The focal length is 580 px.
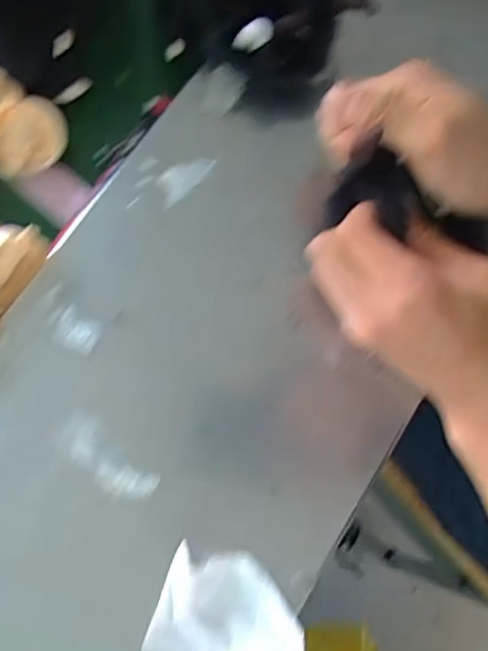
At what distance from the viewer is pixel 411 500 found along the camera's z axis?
0.59 meters

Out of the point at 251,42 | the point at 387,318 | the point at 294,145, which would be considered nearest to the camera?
the point at 387,318

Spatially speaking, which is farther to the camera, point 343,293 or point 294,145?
point 294,145

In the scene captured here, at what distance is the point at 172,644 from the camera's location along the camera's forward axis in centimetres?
30.8

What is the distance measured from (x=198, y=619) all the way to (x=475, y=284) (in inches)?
8.99

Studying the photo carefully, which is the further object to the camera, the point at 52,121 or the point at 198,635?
the point at 52,121

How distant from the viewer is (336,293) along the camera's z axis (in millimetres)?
319

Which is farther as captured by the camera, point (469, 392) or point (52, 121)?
point (52, 121)

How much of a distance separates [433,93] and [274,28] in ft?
0.40

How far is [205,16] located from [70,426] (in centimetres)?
27.6

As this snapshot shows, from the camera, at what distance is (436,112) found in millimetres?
295

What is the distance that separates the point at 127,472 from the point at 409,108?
250 mm

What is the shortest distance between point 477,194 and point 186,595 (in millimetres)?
260

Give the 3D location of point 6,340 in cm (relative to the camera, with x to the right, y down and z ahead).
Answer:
(-14.5, 0.9, 34.6)

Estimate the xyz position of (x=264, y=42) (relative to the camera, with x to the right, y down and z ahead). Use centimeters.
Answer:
(1.3, -17.8, 36.1)

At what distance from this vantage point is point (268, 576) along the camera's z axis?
322 mm

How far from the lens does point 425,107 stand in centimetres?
29.7

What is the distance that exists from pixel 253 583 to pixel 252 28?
0.33 meters

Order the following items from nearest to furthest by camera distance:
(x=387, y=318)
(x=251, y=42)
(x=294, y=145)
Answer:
(x=387, y=318) < (x=251, y=42) < (x=294, y=145)

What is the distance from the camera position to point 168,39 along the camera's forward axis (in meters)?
0.39

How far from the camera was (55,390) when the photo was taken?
34.4cm

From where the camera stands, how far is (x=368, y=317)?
0.31m

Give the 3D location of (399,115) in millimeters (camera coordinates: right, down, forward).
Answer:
(79, -108, 300)
